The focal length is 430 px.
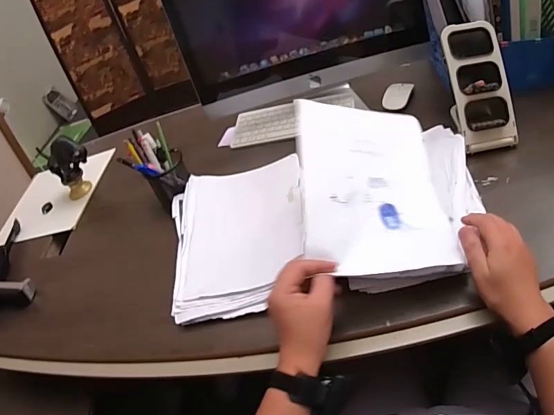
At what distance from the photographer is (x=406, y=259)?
1.725 ft

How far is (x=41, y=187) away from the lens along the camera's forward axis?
108.8 cm

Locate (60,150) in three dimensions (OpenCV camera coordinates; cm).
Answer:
(-52.4, -12.9, 93.1)

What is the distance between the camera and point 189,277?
2.166 feet

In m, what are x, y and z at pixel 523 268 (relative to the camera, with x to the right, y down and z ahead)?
(0.295, 0.079, 0.452)

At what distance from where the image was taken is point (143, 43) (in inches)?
101.45

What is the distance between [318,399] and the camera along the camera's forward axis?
470 mm

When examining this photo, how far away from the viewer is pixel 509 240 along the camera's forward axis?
0.471m

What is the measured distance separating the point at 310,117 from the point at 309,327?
308 millimetres

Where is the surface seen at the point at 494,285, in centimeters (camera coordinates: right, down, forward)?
(25.8, 9.7, 45.9)

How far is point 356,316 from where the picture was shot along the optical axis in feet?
1.799

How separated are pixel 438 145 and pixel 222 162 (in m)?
0.431

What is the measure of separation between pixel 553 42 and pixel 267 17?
2.047ft

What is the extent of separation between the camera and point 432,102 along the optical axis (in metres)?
0.907

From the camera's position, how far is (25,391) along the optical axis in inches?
26.89
